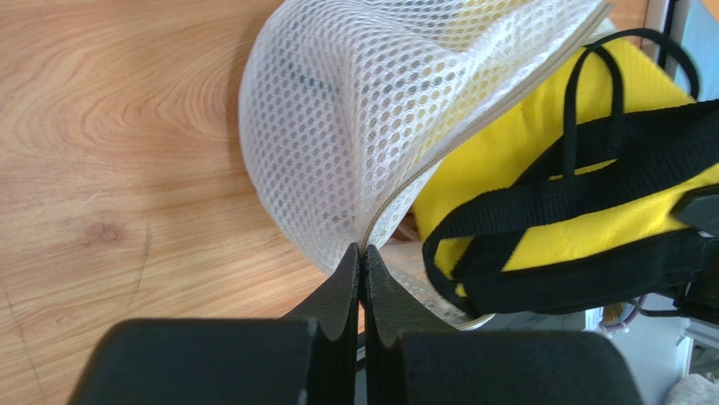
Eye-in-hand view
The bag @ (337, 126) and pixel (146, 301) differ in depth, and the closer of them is the bag @ (337, 126).
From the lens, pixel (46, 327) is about 16.3 cm away.
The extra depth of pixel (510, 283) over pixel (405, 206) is 2.9 cm.
